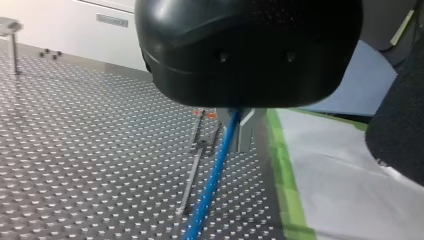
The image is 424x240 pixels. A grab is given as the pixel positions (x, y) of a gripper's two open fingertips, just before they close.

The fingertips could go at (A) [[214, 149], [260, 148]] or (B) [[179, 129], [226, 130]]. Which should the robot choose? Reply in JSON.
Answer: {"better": "B", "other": "misses"}

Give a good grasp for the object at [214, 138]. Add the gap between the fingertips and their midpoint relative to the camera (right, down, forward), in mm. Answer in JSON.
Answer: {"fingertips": [[179, 134], [229, 138]], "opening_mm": 65, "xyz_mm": [-12, 9, 375]}

